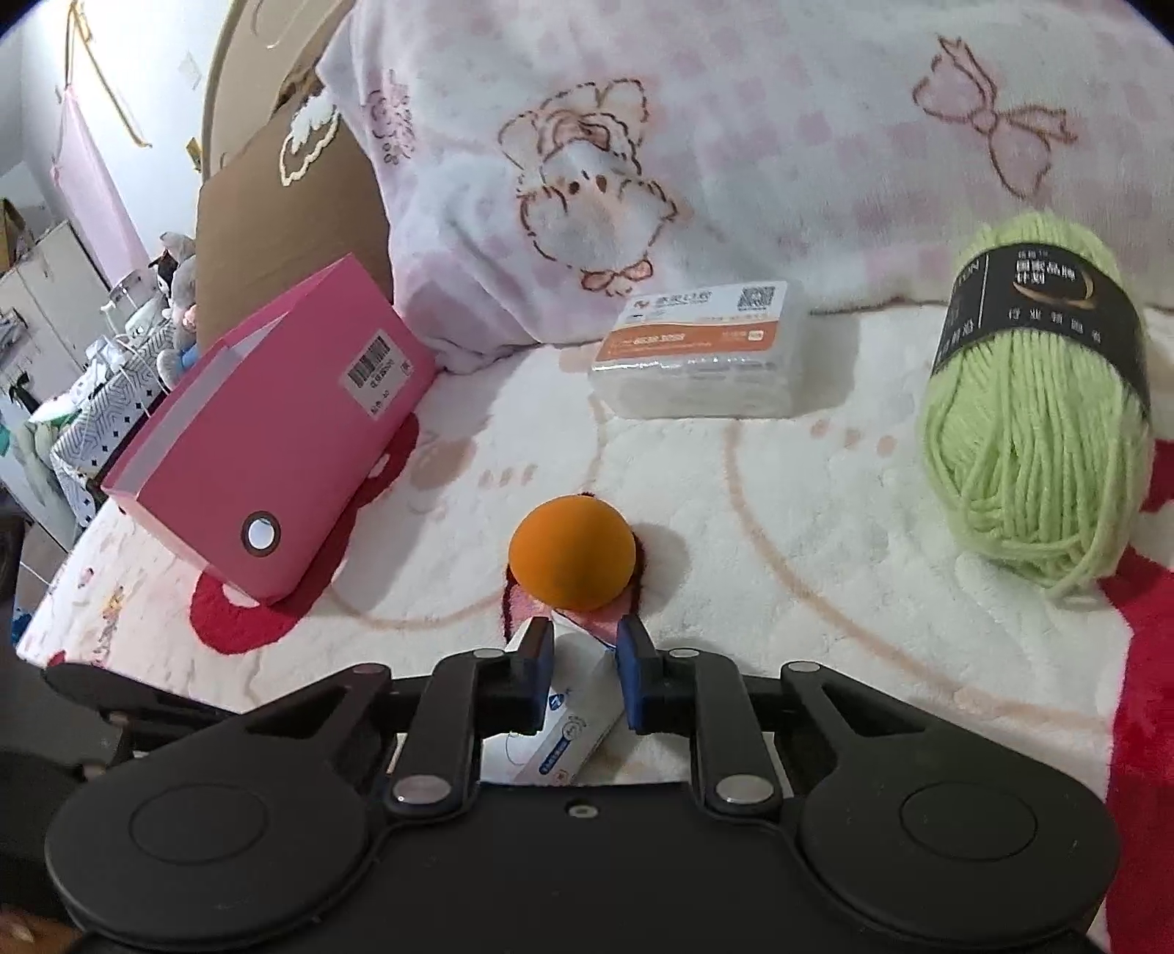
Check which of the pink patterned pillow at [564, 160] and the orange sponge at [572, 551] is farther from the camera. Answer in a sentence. It's the pink patterned pillow.
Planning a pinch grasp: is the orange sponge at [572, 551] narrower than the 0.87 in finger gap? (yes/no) No.
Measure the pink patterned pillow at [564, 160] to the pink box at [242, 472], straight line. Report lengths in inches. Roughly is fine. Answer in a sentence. My estimate is 9 in.
